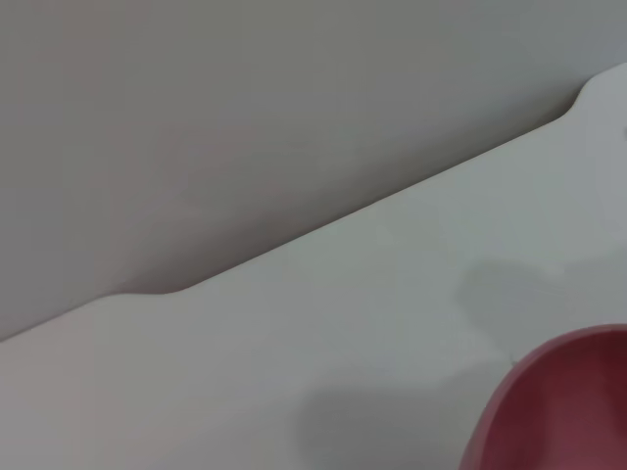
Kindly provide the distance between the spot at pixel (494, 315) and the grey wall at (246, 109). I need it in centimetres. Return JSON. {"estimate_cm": 19.0}
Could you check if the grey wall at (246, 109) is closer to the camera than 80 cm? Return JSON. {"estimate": true}
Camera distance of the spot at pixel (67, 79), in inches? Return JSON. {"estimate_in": 11.4}
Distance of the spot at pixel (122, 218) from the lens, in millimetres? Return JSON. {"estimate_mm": 367}
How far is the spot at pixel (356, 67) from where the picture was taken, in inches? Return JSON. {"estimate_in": 14.3}
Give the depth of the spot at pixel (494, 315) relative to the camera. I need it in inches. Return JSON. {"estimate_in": 14.0}
